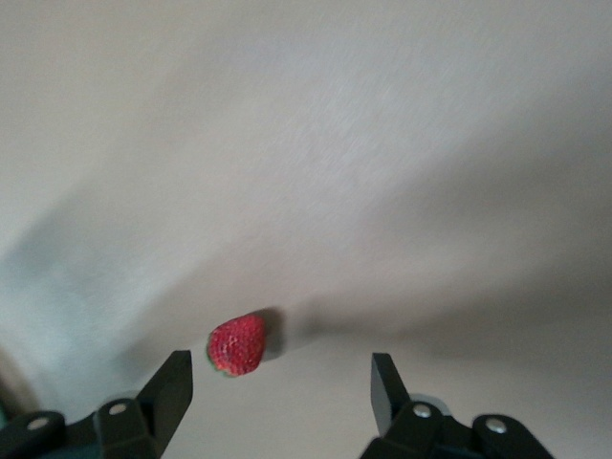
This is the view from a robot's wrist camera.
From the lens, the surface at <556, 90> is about 5 inches away.
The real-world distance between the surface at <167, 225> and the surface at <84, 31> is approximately 5 inches.
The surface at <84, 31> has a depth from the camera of 9 inches.
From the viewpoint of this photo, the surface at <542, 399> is 6 inches away.
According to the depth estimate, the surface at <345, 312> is 7 inches from the camera.
